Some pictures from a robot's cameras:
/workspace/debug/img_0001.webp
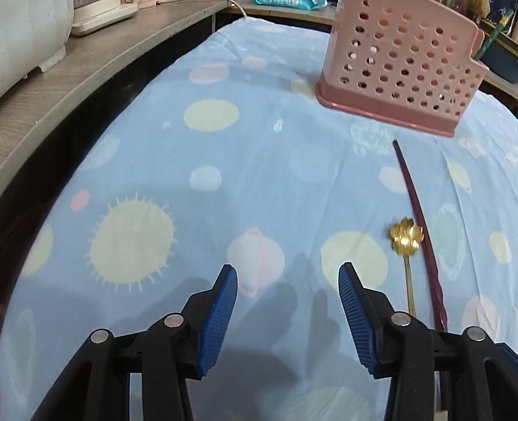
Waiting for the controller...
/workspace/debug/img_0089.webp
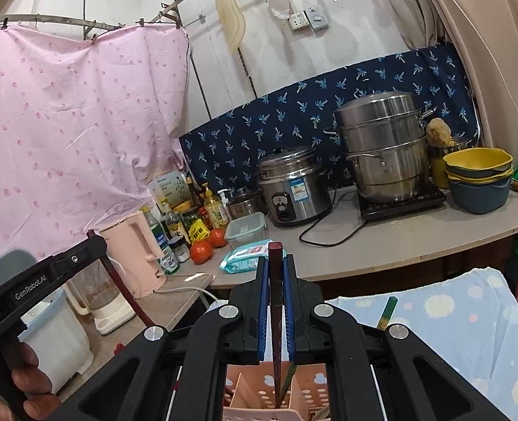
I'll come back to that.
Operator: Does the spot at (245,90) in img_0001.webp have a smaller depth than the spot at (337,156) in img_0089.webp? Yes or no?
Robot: yes
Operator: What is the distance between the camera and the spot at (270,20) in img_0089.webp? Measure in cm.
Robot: about 94.6 centimeters
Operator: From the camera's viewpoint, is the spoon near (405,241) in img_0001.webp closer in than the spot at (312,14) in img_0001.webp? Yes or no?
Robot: yes
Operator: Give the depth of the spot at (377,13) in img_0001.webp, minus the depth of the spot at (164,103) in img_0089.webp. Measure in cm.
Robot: -91.5 centimeters
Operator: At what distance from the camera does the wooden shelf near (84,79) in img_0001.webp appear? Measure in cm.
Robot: about 20.7 centimeters
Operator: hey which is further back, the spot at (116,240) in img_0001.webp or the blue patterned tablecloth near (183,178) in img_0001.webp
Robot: the blue patterned tablecloth near (183,178) in img_0001.webp
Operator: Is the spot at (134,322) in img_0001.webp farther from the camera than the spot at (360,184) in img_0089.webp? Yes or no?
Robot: no
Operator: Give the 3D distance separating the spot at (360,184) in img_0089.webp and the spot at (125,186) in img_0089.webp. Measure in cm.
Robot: about 91.1 centimeters
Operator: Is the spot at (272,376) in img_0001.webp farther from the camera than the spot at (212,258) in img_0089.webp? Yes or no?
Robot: no
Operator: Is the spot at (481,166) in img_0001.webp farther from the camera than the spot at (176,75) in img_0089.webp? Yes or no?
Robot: no
